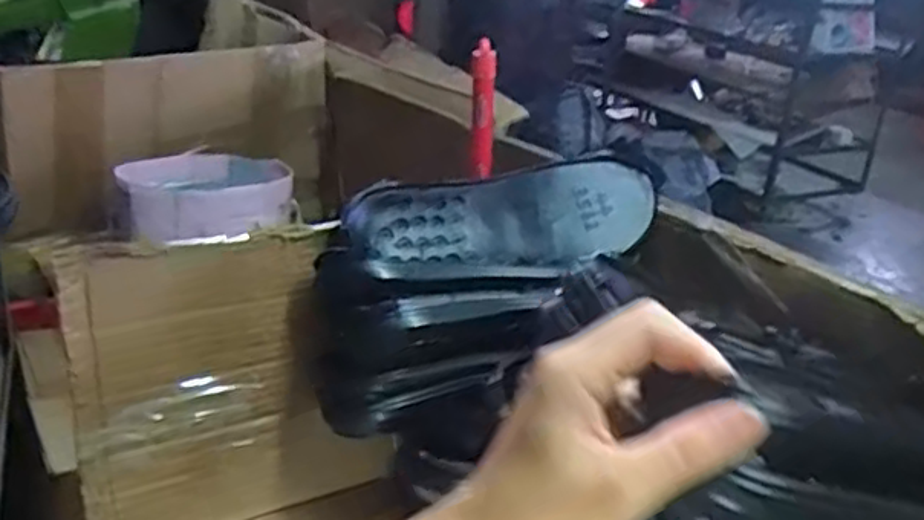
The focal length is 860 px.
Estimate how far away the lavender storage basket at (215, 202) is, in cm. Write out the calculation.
Edge pixels: (114, 204), (293, 188)
True span ≈ 23.8 cm
Span in the image = √((293 - 114)² + (204 - 188)²) = 180 px
Depth = focal length × true span / span in the image = 860 × 23.8 / 180 = 113.7 cm
